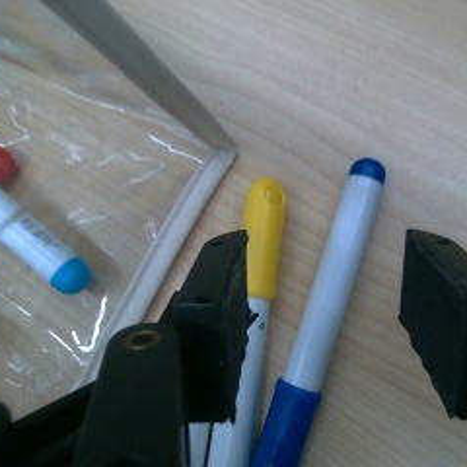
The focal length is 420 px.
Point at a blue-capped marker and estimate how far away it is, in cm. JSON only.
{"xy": [296, 395], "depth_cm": 14.7}
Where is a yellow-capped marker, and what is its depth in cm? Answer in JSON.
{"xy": [230, 444], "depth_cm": 14.8}
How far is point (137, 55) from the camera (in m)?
0.11
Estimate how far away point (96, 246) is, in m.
0.18
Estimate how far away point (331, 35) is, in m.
0.19
